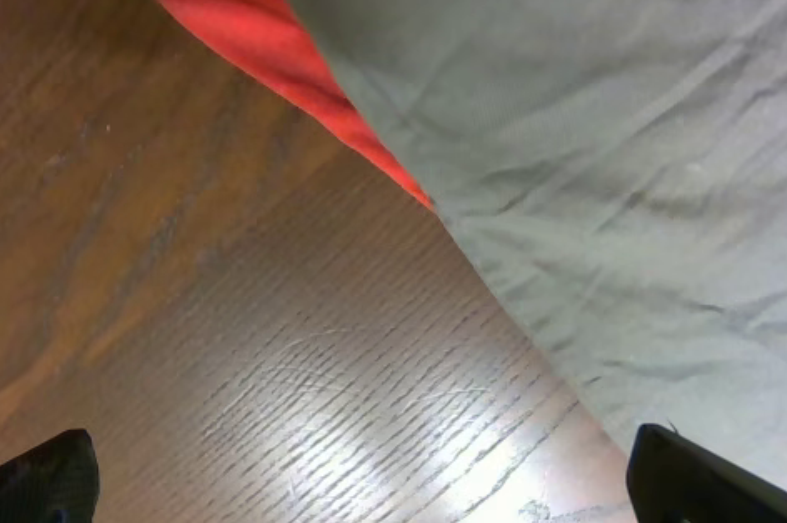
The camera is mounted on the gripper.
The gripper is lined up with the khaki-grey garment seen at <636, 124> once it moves 99 millimeters to the right and 40 millimeters up.
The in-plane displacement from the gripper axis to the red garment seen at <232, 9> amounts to 43 millimeters to the left and 77 millimeters up.
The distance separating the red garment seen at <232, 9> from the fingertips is 158 millimeters.
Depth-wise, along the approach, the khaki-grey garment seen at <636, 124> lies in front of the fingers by 127 millimeters.
